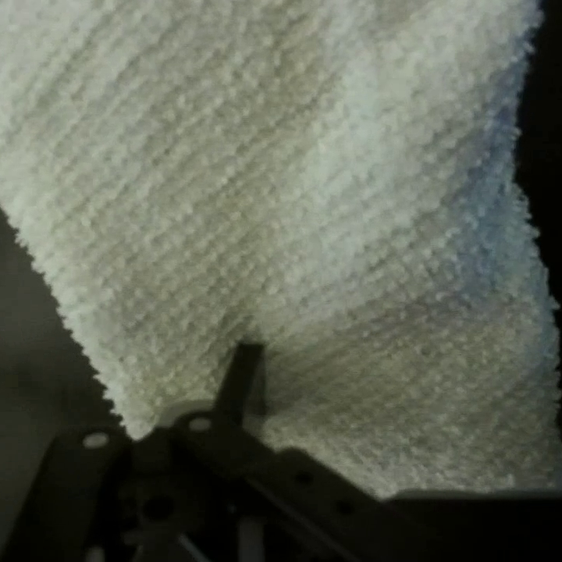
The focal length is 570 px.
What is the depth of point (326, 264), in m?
0.13
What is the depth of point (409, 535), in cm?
7.9
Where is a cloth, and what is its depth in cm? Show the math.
Pixel: (282, 227)
Opposite edges: (27, 248), (537, 248)
Size in the image = 537 − 27 = 510 px
Physical size ≈ 12.1 cm
Depth = focal length × physical size / size in the image = 570 × 12.1 / 510 = 13.5 cm
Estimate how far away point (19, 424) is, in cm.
16.9
